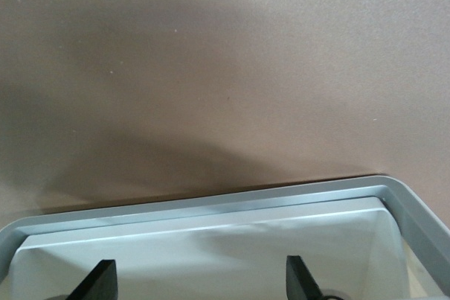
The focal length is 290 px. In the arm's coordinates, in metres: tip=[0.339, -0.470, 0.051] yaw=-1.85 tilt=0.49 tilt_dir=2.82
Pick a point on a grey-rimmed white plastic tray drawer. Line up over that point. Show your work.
Grey-rimmed white plastic tray drawer: at (204, 215)
Spot straight below the gripper: (208, 208)
Offset right in the image ~ -0.002 m
Offset up in the image ~ -0.006 m
Image right, in the arm's axes = (cos(yaw), sin(yaw)) = (cos(-1.85), sin(-1.85)) = (-0.276, -0.961)
Image up, in the arm's axes = (-sin(yaw), cos(yaw)) = (0.961, -0.276)
Move = offset right * image right + offset up * image up = -0.002 * (-0.276, -0.961) + (-0.006) * (0.961, -0.276) = (-0.005, 0.004) m
Goal = tip + move = (0.339, -0.470) + (-0.005, 0.004) = (0.334, -0.466) m
Distance to move = sqrt((-0.005)**2 + 0.004**2) = 0.006 m
Lined up before the move (within 0.02 m)? 0.006 < 0.02, so yes
